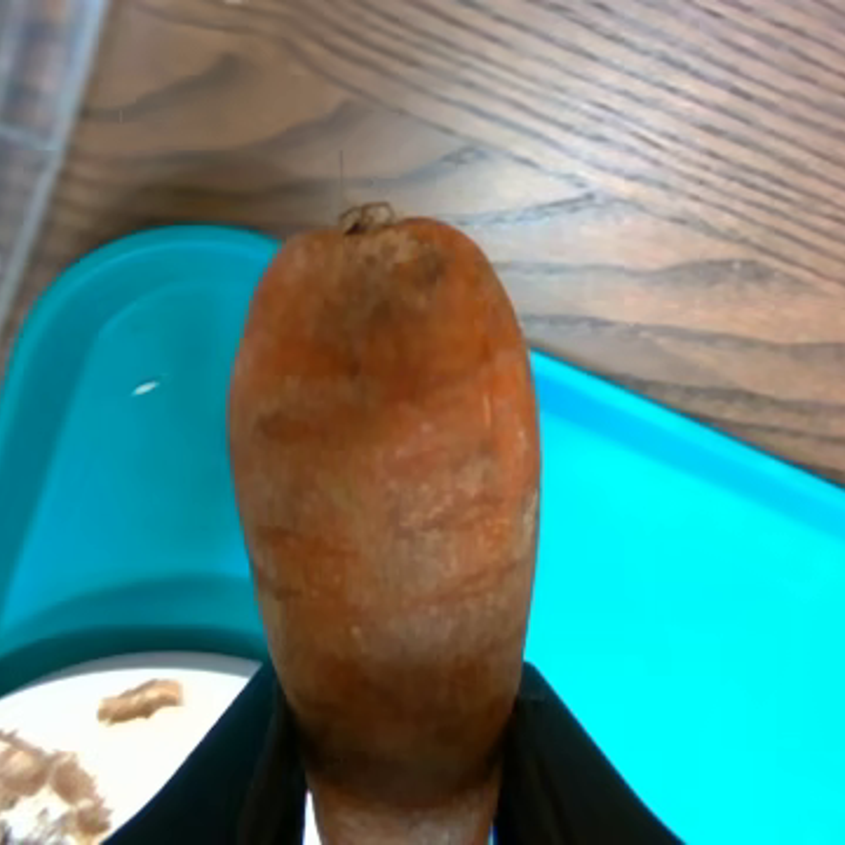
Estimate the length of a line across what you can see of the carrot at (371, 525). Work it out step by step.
Physical span ≈ 2.8 cm
Edge pixels: (242, 525), (536, 525)
Span in pixels = 536 - 242 = 294 px
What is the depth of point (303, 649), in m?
0.073
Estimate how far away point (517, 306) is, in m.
0.201
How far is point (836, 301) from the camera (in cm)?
20.6
